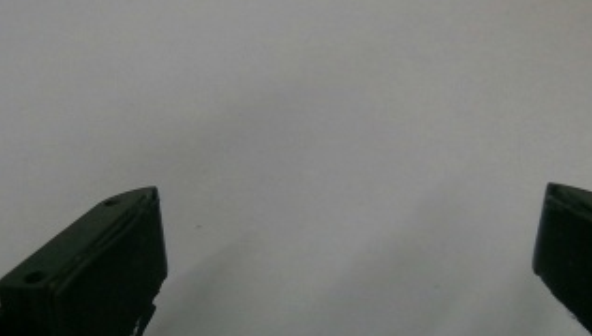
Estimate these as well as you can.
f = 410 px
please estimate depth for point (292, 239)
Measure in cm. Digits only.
13.4
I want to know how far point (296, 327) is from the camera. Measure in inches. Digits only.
4.7
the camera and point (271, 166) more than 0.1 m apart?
Yep
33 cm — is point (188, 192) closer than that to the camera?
Yep
